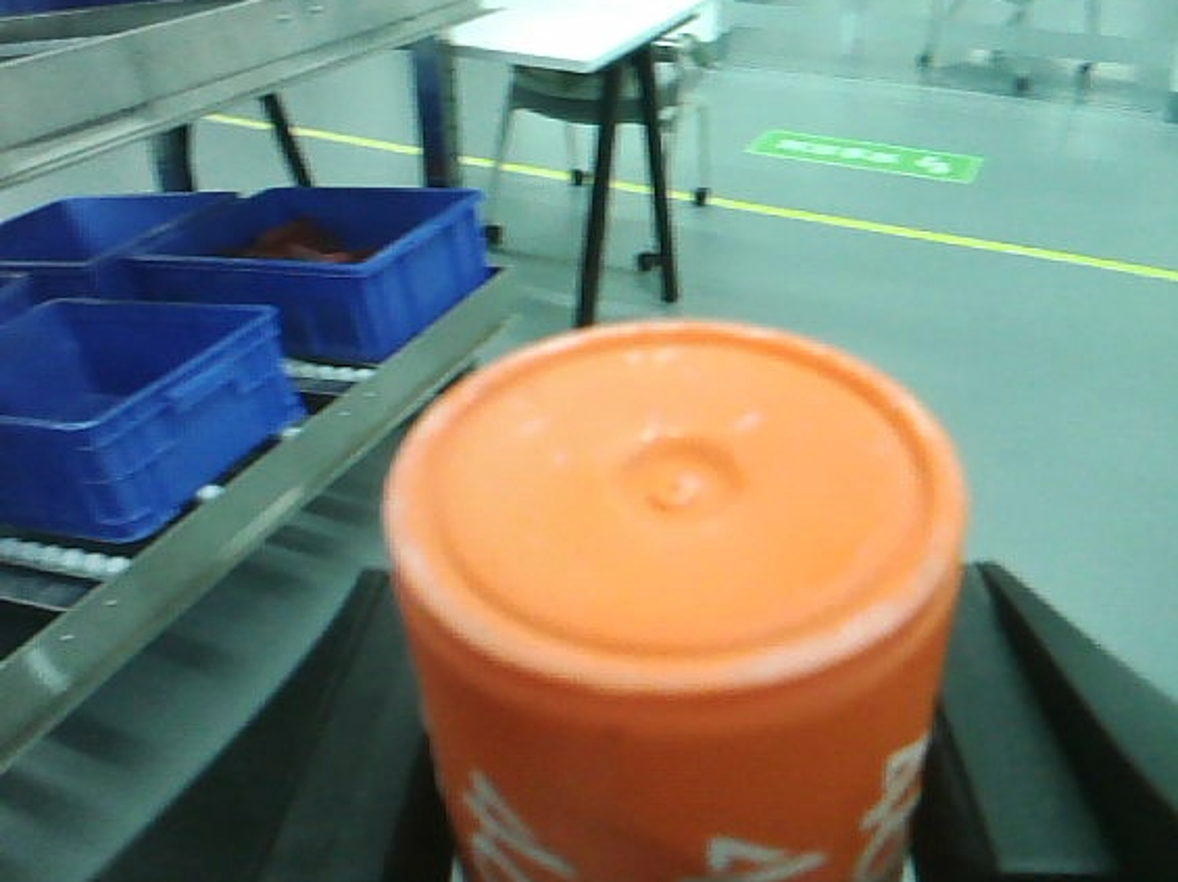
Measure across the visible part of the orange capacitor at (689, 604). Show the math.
Physical size: about 4.1 cm
Opposite edges: (401, 604), (953, 604)
Apparent size = 953 - 401 = 552 px
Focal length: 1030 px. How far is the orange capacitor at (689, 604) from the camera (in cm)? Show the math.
Depth = focal length * physical size / apparent size = 1030 * 4.1 / 552 = 7.7 cm
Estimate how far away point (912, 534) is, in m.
0.078
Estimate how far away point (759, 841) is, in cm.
7.2
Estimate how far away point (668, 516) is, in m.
0.081
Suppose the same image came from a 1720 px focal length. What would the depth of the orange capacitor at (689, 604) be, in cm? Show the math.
Depth = focal length * physical size / apparent size = 1720 * 4.1 / 552 = 12.8 cm
